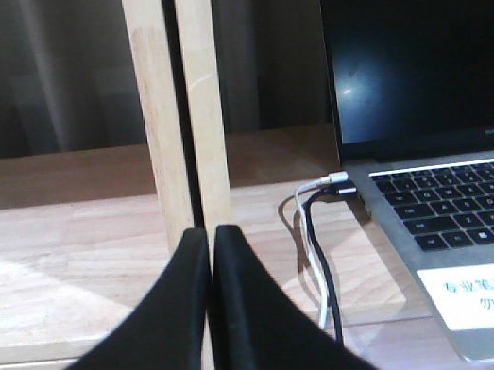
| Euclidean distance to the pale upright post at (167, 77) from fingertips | 136mm |
